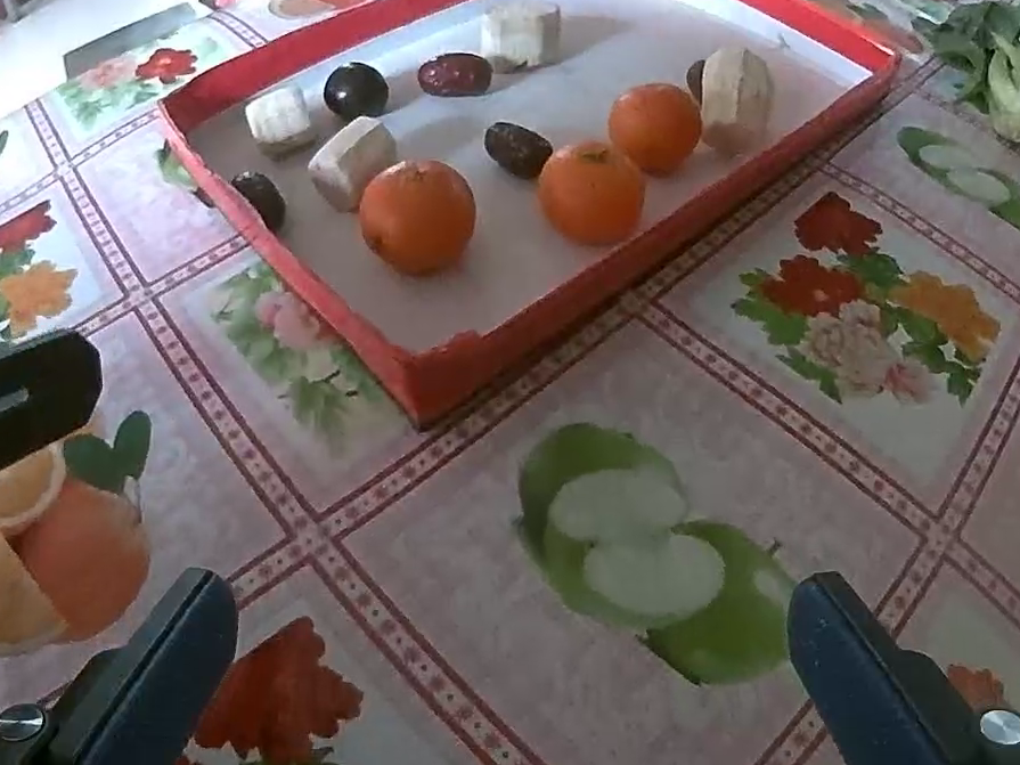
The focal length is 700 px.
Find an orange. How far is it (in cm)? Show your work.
Position in the image: (589, 192)
Edge pixels: (538, 193), (644, 193)
Size in the image = 644 - 538 = 106 px
True size ≈ 3.5 cm
Distance = focal length * true size / size in the image = 700 * 3.5 / 106 = 23.1 cm
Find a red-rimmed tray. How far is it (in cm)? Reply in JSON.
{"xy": [646, 6], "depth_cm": 34.7}
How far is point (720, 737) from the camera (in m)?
0.141
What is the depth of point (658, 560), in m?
0.169
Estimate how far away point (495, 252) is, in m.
0.230
